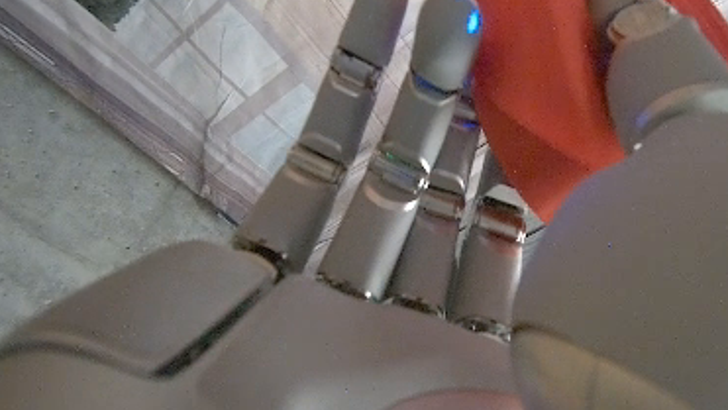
Input: how far the point at x=177, y=61 from the ribbon at x=532, y=10
Measure in meters. Return JSON.
Output: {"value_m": 0.714}
Input: Give me the depth of the ribbon at x=532, y=10. Measure in meters. Return JSON.
Output: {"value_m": 0.098}
Input: Let me know the depth of the point at x=59, y=120. Measure in meters. Return JSON.
Output: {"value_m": 0.798}
